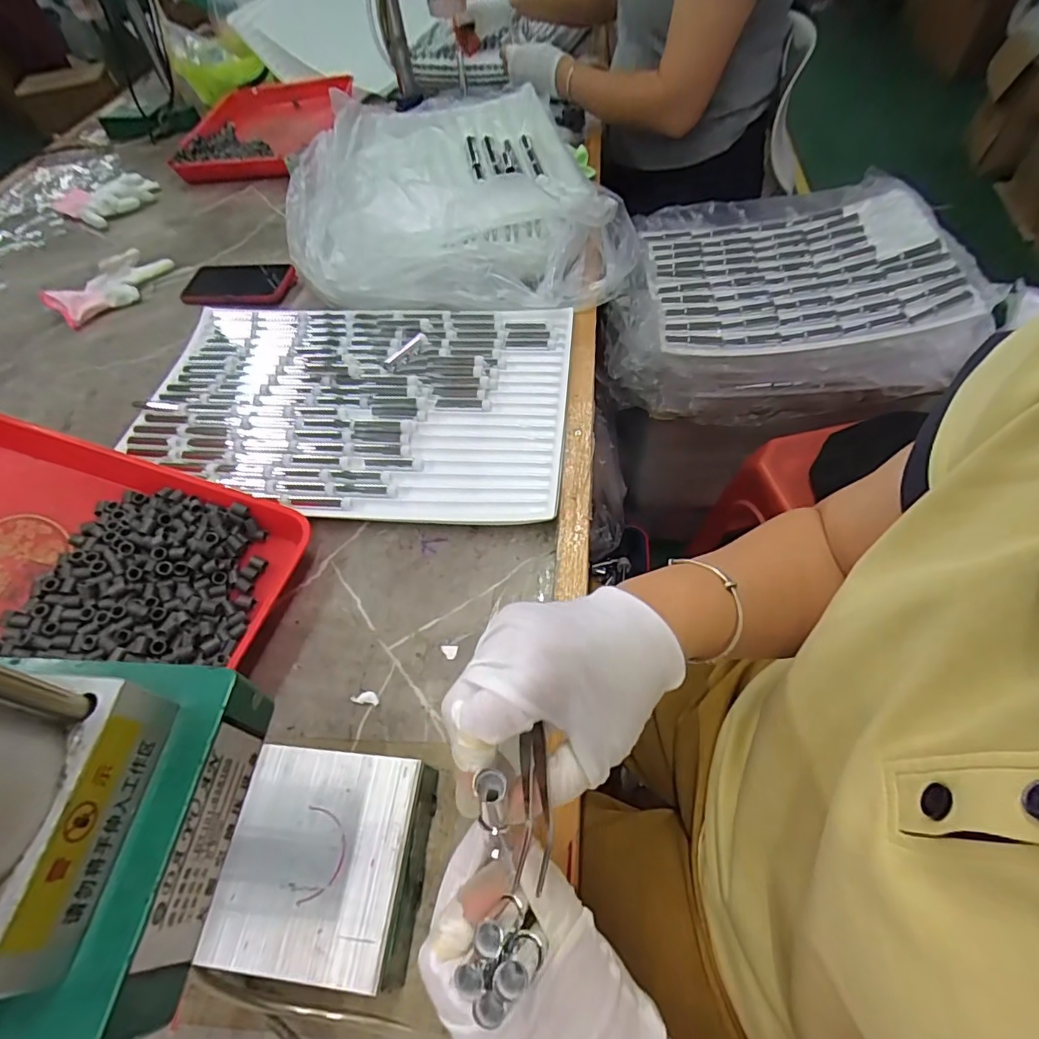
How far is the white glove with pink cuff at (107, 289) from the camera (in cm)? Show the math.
Endpoints: (57, 313), (168, 258)
Real span ≈ 18.4 cm
Span in the image = sqrt((168 - 57)^2 + (313 - 258)^2) = 124 px
Focal length ≈ 530 px
Distance = focal length * real span / span in the image = 530 * 18.4 / 124 = 78.6 cm
